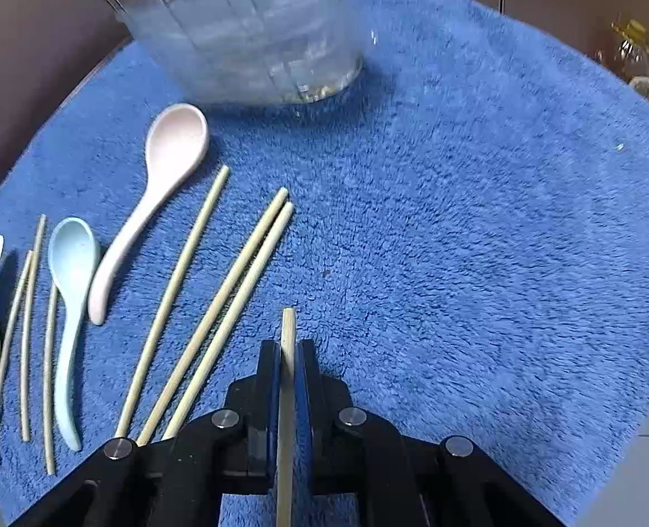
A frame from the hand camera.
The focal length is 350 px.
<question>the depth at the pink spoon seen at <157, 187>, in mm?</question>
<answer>180</answer>
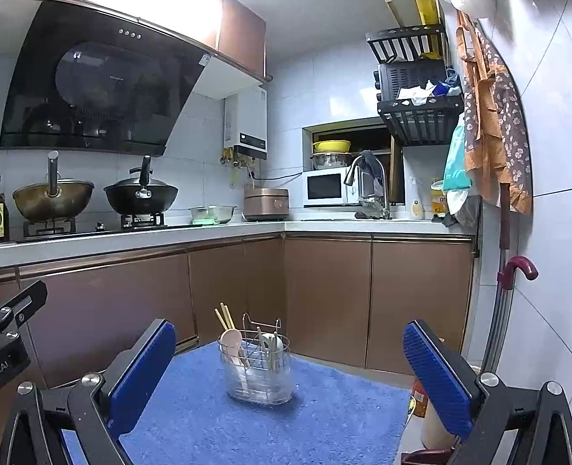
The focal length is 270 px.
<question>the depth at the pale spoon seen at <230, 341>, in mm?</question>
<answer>500</answer>
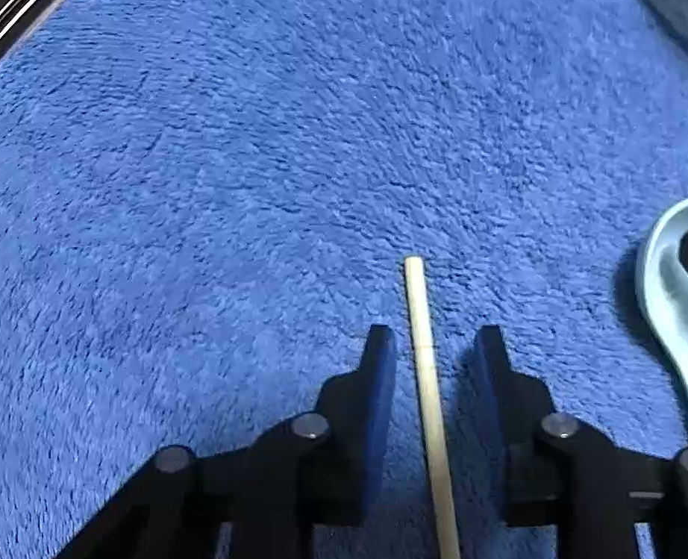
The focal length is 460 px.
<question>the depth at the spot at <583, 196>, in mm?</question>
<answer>144</answer>
